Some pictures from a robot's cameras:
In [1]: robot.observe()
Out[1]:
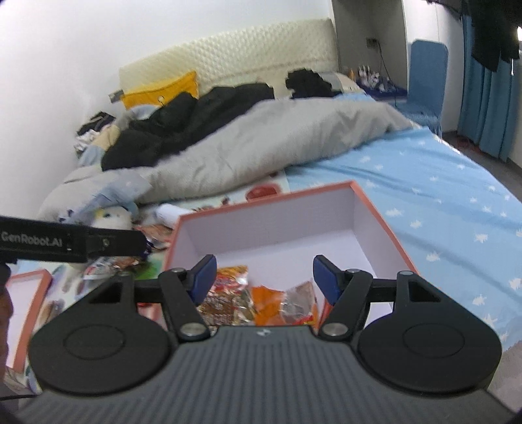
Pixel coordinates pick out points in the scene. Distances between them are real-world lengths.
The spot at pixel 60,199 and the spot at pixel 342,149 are 1072 millimetres apart.
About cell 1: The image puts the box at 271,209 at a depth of 446 millimetres.
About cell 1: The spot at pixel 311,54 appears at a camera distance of 1662 millimetres.
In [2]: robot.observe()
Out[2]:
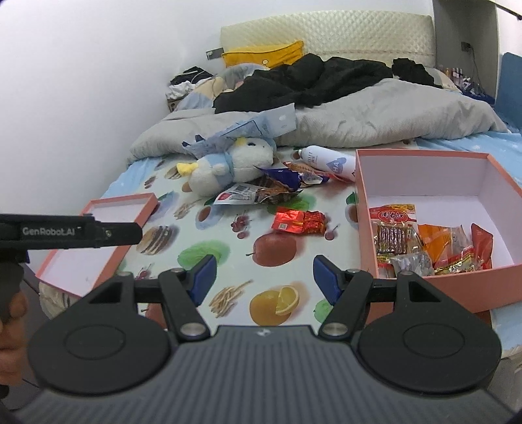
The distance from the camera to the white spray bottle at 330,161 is 570 millimetres.
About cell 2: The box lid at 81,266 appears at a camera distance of 476 millimetres.
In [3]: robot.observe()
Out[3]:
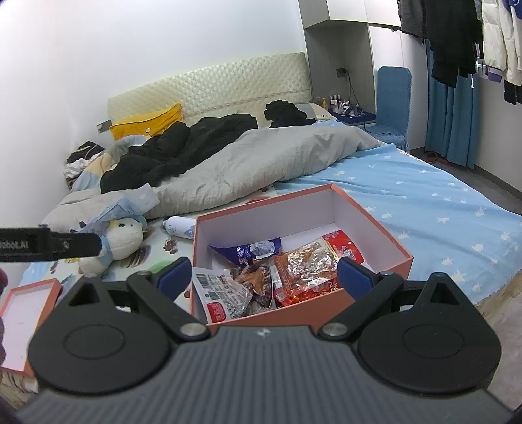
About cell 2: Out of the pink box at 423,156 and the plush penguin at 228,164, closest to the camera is the pink box.
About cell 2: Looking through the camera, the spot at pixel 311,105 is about 804 millimetres away.
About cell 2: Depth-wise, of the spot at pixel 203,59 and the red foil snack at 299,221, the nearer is the red foil snack at 299,221.
